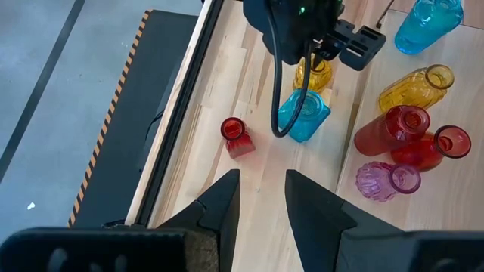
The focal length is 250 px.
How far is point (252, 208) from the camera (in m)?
0.451
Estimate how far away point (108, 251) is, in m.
0.034
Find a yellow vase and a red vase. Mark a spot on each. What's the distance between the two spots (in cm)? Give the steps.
Yellow vase: pixel (419, 90), depth ~ 33.6 cm
Red vase: pixel (446, 143), depth ~ 30.9 cm
Offset across the image ~ 7.6 cm
Depth offset = 33.6 - 30.9 = 2.7 cm
Straight-line distance = sqrt(offset across the image**2 + depth offset**2) = sqrt(7.6**2 + 2.7**2) = 8.1 cm
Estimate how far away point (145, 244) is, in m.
0.034
